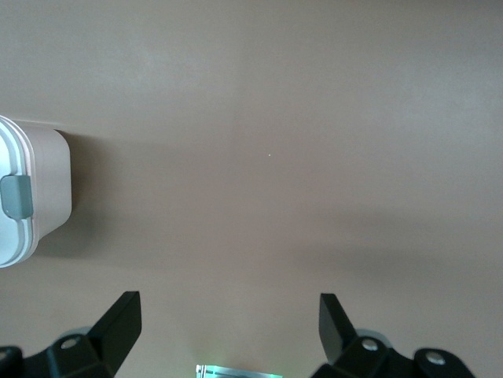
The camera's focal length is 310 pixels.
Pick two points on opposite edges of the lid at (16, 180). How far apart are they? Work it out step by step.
Real size ~ 20.5 cm
Opposite edges: (16, 126), (16, 261)
Size in pixels = 261 - 126 = 135 px
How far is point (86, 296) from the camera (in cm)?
65.0
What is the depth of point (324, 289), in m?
0.625
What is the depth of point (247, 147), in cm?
56.9
